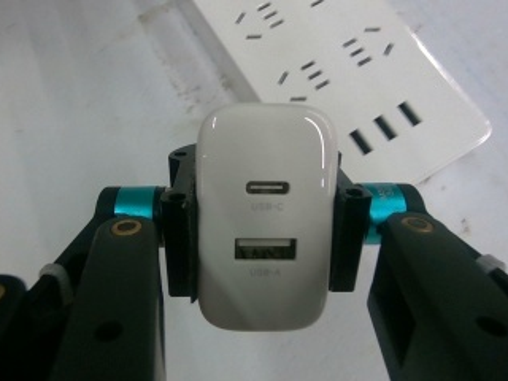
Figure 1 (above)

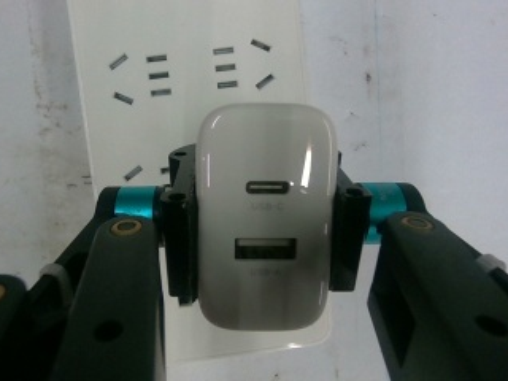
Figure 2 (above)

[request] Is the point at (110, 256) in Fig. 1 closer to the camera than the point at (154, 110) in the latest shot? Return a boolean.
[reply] true
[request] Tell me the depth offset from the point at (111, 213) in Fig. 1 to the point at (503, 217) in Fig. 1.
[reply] 11.8 centimeters
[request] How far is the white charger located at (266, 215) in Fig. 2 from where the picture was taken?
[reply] 6.8 centimeters
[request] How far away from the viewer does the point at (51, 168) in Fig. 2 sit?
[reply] 15.2 centimeters
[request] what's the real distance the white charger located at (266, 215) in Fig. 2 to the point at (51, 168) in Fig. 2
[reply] 12.8 centimeters
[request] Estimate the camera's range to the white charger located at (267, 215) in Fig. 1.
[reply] 7.2 centimeters
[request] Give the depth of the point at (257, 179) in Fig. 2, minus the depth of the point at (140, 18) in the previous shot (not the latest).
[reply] -14.7 centimeters
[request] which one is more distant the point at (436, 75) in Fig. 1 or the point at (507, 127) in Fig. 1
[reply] the point at (507, 127) in Fig. 1
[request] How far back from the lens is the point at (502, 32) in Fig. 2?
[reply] 17.3 centimeters
